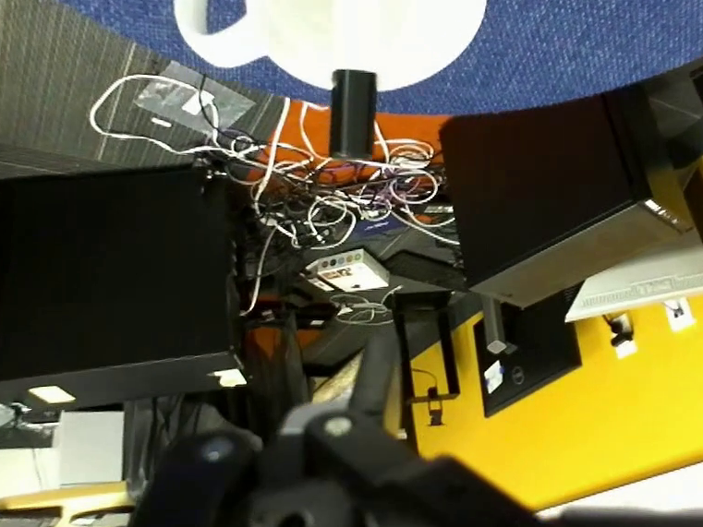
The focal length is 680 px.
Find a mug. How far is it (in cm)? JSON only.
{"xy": [429, 12], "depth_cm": 26.7}
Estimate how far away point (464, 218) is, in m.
1.635
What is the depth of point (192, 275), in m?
1.594
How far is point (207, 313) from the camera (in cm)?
155.1
